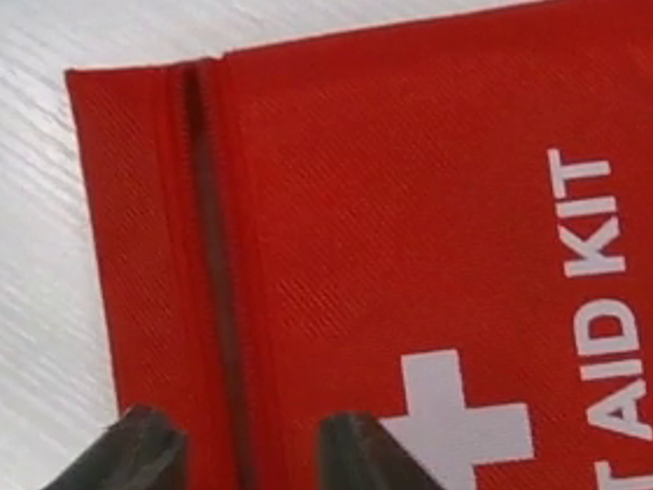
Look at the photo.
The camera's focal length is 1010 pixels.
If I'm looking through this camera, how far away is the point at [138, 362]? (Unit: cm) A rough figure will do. 20
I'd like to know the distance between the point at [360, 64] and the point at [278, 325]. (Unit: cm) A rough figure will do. 6
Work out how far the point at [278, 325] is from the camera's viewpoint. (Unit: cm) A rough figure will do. 20
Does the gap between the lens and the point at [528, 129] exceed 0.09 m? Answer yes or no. yes
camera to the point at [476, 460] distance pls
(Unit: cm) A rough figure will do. 20
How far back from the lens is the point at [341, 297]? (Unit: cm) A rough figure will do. 21
